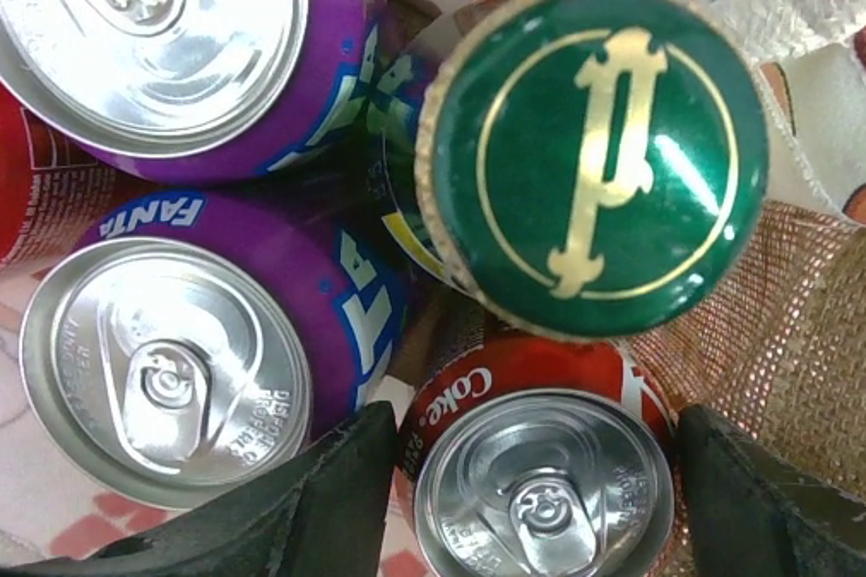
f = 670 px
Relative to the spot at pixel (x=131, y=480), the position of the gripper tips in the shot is higher.
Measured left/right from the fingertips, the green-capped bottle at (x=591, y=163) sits 0.2 inches right.
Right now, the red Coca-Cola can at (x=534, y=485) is 0.8 inches from the gripper tips.
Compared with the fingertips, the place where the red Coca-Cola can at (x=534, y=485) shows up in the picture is lower.
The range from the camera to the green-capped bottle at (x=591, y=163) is 2.6 inches.
